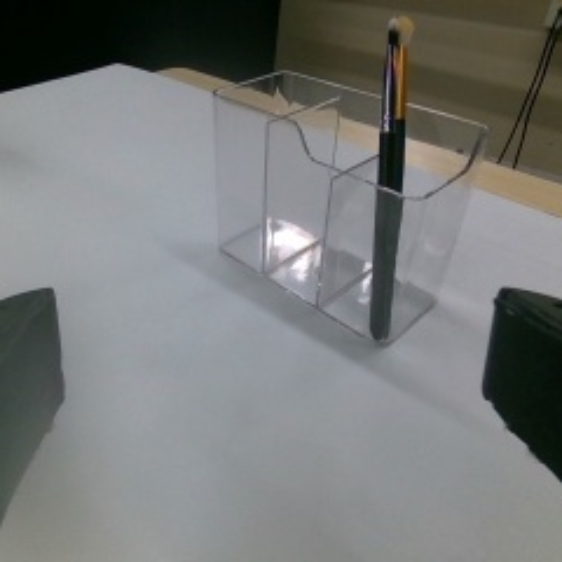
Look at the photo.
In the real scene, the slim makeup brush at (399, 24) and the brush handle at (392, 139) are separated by 5.4 cm, point to point.
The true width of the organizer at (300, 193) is 13.0 cm.
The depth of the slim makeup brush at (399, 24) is 24.2 cm.
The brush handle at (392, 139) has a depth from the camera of 24.5 cm.
